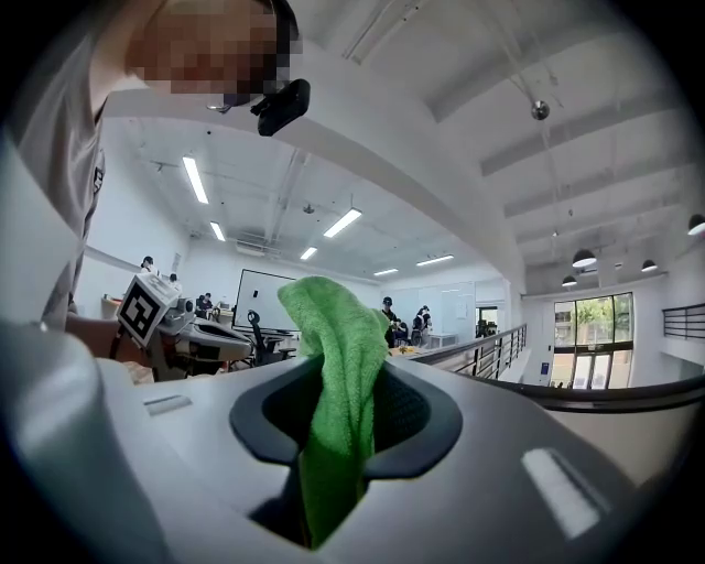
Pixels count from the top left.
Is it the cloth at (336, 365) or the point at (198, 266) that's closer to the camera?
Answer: The cloth at (336, 365).
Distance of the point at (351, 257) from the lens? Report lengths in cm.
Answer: 606.5 cm.
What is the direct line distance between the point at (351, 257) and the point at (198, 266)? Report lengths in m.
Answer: 5.516 m.
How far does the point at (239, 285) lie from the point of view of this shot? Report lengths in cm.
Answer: 236.6 cm.
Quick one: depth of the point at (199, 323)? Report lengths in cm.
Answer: 20.7 cm.
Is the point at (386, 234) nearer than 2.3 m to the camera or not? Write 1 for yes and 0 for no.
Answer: 0
